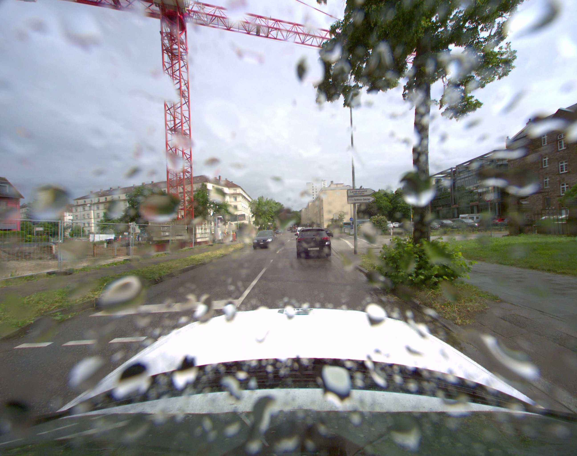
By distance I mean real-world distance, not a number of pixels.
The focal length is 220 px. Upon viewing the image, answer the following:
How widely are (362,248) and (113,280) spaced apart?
11771 mm

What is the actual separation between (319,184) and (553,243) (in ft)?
33.1

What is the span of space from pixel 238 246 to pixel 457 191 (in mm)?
69036

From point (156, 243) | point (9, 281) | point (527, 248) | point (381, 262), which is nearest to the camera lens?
point (381, 262)

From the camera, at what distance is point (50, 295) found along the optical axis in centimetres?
500

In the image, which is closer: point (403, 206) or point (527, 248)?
point (527, 248)

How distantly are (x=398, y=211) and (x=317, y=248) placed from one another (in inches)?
3014

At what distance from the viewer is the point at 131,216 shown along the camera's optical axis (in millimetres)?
38925

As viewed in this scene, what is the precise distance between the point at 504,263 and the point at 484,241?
620cm

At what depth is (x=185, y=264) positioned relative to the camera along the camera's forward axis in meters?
9.62

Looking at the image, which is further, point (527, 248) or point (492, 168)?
point (492, 168)

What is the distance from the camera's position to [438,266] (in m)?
4.75

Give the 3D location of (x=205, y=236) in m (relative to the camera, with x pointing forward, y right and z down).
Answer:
(25.43, -10.28, 1.13)

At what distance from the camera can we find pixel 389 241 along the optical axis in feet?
18.2

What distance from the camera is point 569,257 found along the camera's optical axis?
6229mm

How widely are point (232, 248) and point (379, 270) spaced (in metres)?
14.4

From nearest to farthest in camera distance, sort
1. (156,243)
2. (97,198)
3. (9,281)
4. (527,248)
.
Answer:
(9,281) < (527,248) < (156,243) < (97,198)

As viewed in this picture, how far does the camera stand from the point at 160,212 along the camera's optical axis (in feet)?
122

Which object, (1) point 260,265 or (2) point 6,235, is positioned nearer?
(1) point 260,265

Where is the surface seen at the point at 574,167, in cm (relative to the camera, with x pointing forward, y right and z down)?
(3490, 4566, -939)

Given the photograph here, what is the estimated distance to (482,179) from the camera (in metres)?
53.2

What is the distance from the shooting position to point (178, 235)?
25.2m

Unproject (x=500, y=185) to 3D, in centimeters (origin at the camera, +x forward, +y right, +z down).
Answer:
(4916, 4739, -926)
